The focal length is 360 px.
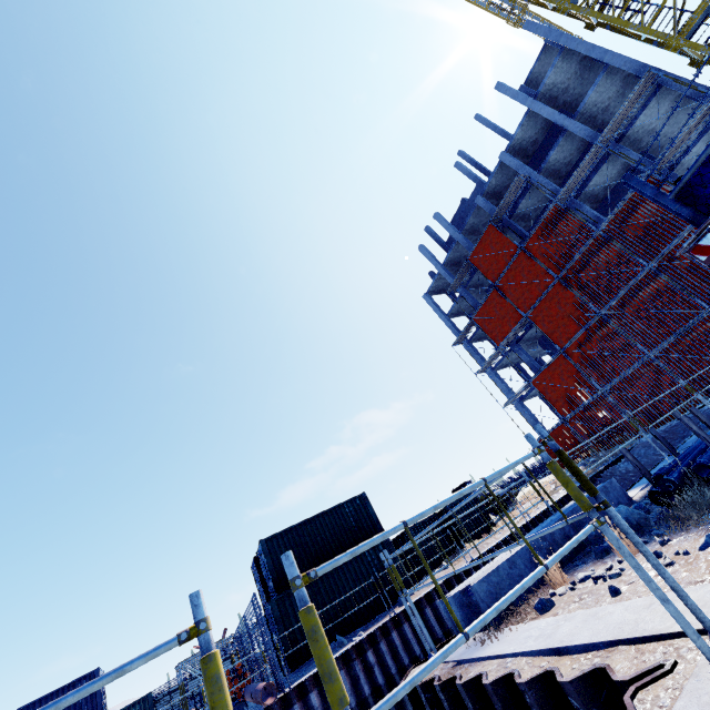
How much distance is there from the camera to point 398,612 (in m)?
12.6

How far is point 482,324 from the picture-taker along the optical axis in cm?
3372

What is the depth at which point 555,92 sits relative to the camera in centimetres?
2869

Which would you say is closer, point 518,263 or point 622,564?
point 622,564

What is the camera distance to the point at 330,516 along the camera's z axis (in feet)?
61.4

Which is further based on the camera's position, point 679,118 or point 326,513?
point 679,118

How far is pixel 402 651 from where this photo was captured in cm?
1155

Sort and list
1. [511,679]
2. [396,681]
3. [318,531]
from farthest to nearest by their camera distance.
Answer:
1. [318,531]
2. [396,681]
3. [511,679]

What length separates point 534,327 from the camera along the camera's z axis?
106 ft

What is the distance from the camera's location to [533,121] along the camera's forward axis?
2986 cm

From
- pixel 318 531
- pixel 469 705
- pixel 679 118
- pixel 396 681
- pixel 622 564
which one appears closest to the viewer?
pixel 469 705

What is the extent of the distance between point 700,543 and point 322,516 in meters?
17.6

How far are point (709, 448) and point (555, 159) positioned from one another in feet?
103

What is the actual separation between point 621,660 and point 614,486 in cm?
523

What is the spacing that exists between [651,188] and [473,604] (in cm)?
515

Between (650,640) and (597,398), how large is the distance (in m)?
30.5

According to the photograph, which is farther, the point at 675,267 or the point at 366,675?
the point at 675,267

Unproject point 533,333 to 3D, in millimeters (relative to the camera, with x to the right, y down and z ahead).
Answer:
(16677, -2026, 33250)

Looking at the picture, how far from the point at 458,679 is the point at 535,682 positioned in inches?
47.0

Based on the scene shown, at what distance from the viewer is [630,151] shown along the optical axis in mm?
23641

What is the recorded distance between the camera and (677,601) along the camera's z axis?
101 inches

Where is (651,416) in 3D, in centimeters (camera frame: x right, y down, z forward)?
(1976, 410, 2364)

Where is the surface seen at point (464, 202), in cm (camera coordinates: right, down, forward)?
(1376, -1920, 4469)
